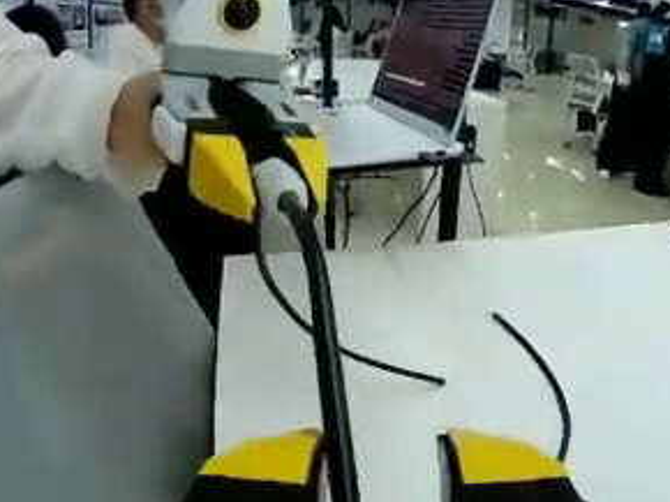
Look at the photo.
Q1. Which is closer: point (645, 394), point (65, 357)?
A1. Point (65, 357).

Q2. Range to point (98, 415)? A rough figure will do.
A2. 0.30 m.

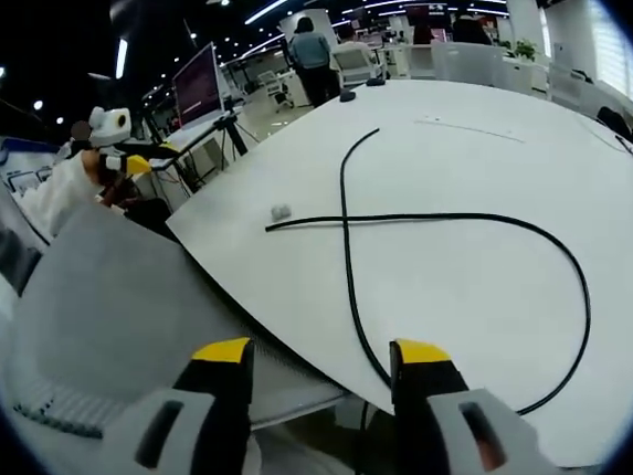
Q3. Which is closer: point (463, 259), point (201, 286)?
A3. Point (463, 259).

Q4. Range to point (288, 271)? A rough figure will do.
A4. 0.30 m.

